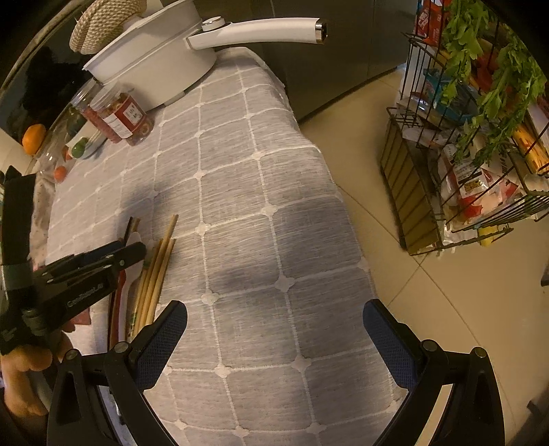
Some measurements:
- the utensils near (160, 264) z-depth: 0.202 meters
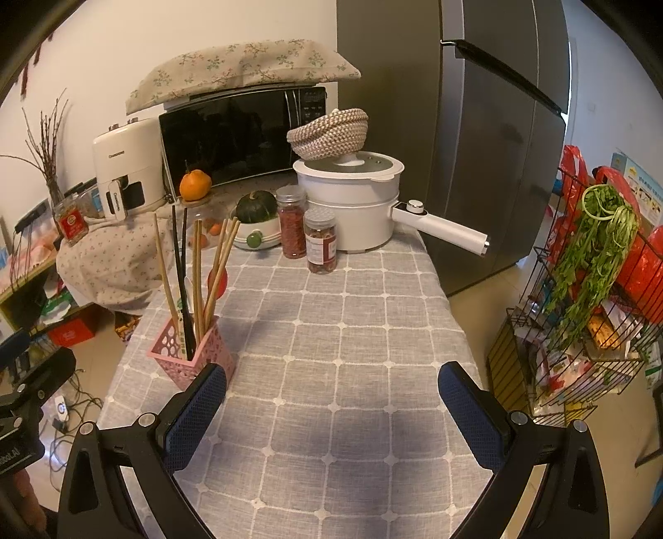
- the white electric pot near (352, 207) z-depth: 0.461 meters
